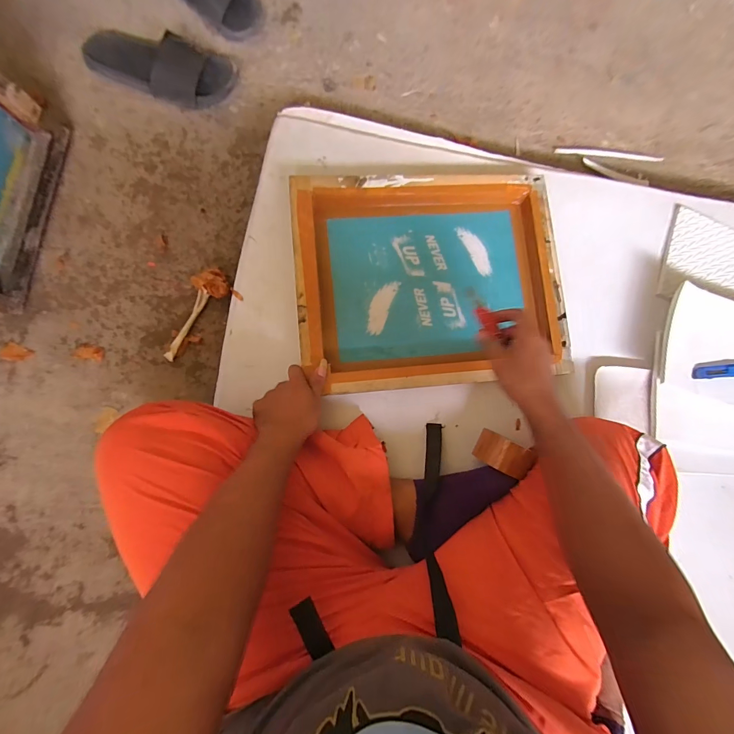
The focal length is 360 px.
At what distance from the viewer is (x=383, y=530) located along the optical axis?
1.697 ft

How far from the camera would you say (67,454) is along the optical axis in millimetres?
611

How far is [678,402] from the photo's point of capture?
2.046ft

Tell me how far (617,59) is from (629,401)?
31.40 inches

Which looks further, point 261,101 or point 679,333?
point 261,101

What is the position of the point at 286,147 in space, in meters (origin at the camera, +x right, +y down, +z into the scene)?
(-0.143, -0.387, 0.634)

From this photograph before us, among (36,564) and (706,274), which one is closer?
(36,564)

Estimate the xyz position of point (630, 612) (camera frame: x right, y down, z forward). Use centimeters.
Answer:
(24.5, 22.9, 33.4)

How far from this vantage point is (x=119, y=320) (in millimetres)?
639

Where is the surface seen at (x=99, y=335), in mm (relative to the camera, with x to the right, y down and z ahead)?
(-469, -55, 630)

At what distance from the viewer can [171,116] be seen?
2.248 feet

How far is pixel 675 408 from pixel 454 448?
0.391 metres

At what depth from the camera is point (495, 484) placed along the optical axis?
1.779ft

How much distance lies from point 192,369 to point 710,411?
907 millimetres

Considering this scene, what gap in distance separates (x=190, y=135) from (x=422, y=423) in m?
0.700

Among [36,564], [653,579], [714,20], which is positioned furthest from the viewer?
[714,20]

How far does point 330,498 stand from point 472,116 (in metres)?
0.822

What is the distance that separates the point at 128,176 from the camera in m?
0.671

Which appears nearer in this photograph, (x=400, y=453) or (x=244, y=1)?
(x=400, y=453)

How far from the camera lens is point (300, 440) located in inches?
19.37

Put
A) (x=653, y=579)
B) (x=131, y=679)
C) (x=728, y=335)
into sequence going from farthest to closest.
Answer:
(x=728, y=335) → (x=653, y=579) → (x=131, y=679)

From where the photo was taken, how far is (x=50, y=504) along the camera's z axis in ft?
1.951

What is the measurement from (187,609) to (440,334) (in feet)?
1.703
